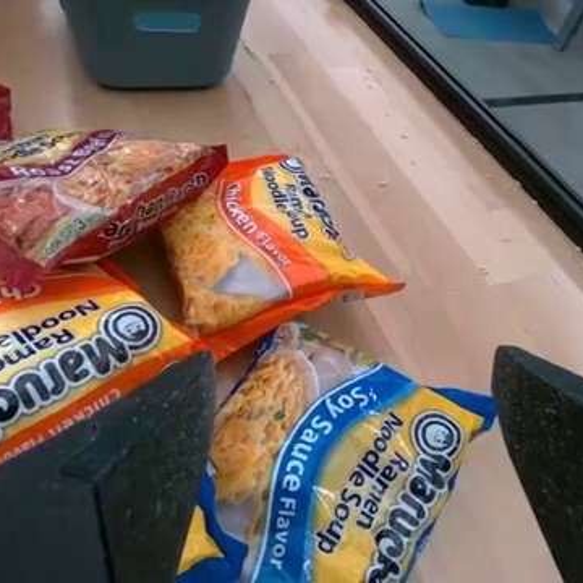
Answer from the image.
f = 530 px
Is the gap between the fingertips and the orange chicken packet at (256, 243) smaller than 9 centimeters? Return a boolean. False
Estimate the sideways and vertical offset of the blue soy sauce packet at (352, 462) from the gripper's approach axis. 0.9 centimeters to the right, 7.8 centimeters down
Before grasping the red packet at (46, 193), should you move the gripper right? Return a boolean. False
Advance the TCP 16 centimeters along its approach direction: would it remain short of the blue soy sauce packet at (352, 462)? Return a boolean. False
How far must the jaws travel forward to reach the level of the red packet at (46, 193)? About 13.1 centimeters
